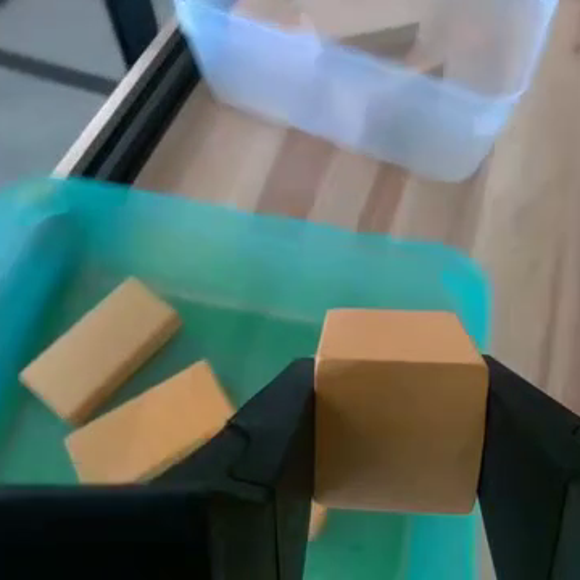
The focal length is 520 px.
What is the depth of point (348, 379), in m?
0.088
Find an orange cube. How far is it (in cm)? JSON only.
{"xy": [400, 410], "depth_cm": 8.8}
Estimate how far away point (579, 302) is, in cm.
26.0
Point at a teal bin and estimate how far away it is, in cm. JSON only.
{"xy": [34, 242], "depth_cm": 21.0}
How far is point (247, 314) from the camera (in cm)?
24.5
